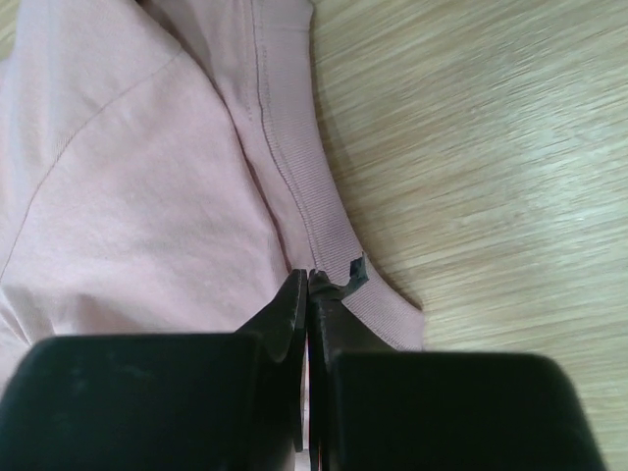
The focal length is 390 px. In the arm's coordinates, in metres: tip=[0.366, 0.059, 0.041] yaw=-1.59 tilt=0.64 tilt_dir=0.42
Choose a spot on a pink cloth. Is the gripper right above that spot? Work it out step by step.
Pink cloth: pixel (167, 183)
Spot straight below the gripper: (322, 263)
Offset right in the picture ≈ -0.076 m
Offset up in the picture ≈ 0.030 m
Picture right, in the arm's axes = (cos(yaw), sin(yaw)) = (cos(-1.59), sin(-1.59)) = (-0.019, -1.000)
Picture up, in the arm's axes = (-sin(yaw), cos(yaw)) = (1.000, -0.019)
Move = offset right * picture right + offset up * picture up = -0.076 * (-0.019, -1.000) + 0.030 * (1.000, -0.019) = (0.031, 0.075) m
Target = tip + move = (0.366, 0.059) + (0.031, 0.075) = (0.397, 0.134) m
Distance to move = sqrt(0.031^2 + 0.075^2) = 0.081 m
Lined up (within 0.02 m)? 0.081 >= 0.02, so no
